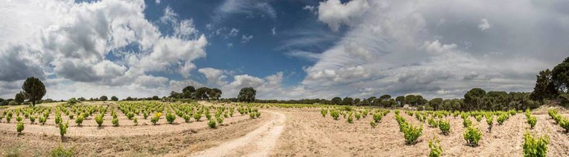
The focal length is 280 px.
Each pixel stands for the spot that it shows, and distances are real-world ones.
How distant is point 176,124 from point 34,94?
209 ft

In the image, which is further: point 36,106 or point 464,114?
point 36,106

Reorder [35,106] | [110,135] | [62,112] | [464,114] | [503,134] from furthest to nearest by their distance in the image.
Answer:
[35,106] → [62,112] → [464,114] → [110,135] → [503,134]

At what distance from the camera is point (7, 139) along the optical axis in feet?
56.9

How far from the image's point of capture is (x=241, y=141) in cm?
1847

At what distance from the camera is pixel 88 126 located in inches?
925

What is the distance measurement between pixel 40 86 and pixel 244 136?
74.5 m

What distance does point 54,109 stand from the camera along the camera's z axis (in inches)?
2098

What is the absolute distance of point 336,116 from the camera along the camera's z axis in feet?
110

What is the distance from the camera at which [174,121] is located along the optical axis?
28703 millimetres

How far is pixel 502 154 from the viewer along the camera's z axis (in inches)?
400

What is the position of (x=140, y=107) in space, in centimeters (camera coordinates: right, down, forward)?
(-3068, 611, 5931)

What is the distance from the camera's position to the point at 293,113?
4697cm

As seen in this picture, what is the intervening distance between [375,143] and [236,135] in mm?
10234

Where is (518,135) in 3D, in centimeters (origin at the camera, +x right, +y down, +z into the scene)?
(1111, 269, 1328)

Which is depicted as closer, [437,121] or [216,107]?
[437,121]

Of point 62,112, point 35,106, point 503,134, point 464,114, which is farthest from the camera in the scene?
point 35,106

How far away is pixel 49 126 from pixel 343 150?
23720 millimetres

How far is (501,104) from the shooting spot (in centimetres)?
7219

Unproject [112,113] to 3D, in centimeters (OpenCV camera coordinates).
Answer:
(-2167, 435, 3525)

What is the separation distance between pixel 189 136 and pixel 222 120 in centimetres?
648

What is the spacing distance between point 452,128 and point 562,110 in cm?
4517

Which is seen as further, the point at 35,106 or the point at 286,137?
the point at 35,106
